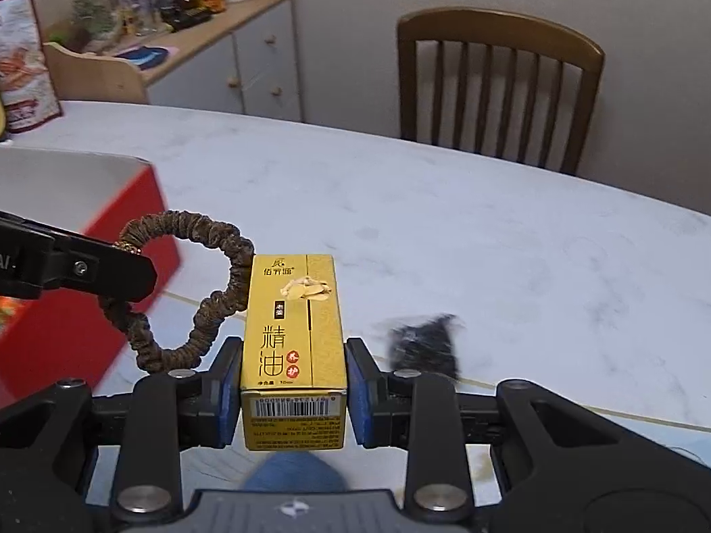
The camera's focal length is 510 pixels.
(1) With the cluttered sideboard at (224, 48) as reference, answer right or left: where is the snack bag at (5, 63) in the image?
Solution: left
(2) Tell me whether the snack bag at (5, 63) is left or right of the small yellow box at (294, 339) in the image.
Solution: left
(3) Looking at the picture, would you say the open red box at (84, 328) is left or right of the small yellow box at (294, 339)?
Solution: left
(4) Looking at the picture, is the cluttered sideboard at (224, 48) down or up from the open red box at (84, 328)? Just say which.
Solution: up
